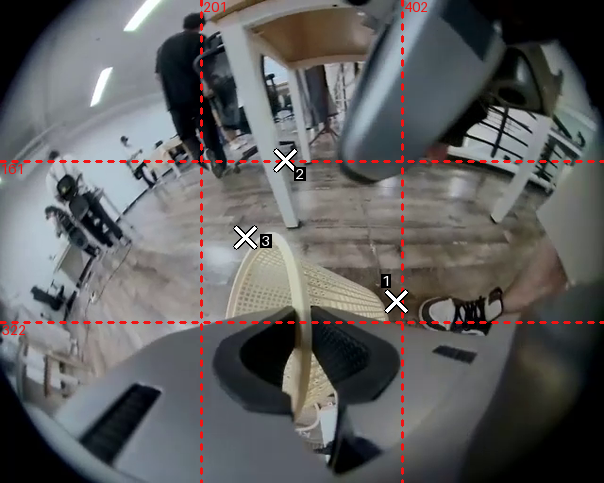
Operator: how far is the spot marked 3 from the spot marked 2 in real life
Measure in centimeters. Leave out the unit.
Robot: 89.3
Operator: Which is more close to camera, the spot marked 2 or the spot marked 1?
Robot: spot marked 1
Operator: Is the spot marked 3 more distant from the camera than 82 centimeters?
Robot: no
